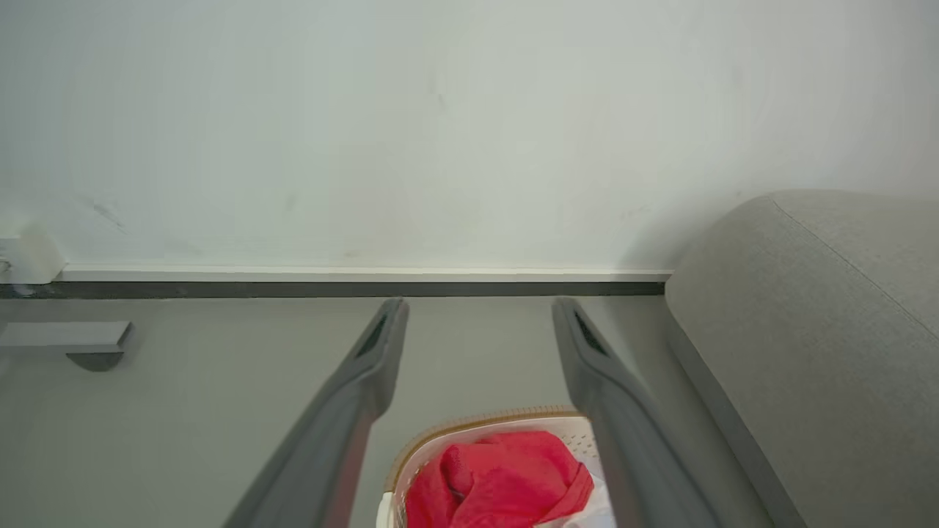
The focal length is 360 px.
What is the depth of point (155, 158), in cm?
46.3
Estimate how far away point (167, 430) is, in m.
0.464
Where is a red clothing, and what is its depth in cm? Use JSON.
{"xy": [507, 481], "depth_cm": 31.3}
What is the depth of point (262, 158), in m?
0.485
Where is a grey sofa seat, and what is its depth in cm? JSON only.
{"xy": [803, 284], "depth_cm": 40.8}
